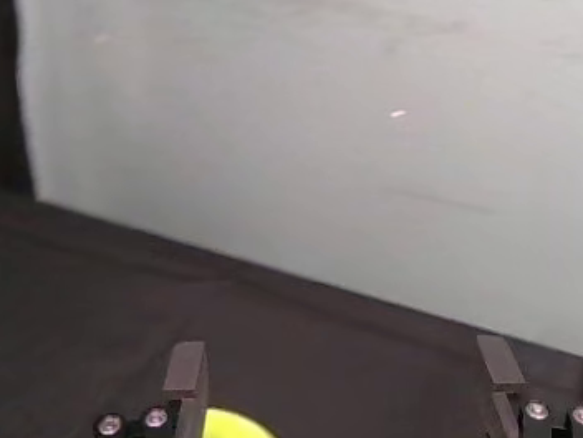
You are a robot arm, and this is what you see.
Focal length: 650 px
Point 337,82 is how far from the camera? Reply in plain English.

The picture puts point 337,82 at a depth of 69.4 cm.

how far is point 0,160 from point 58,7 in real life
Reply in plain English.

Going straight from point 58,7 to point 0,160 covers 21.1 cm.

Find the distance between point 280,249 and the camera. Reply in plain English.

The camera is separated from point 280,249 by 83.3 cm.

how far point 337,82 from point 300,108
Reply in plain English.

As the crow flies, point 337,82 to point 300,108 is 5.7 cm.

What's the distance from my viewpoint to point 282,43? Reply in plain English.

The distance from the camera to point 282,43 is 70.5 cm.

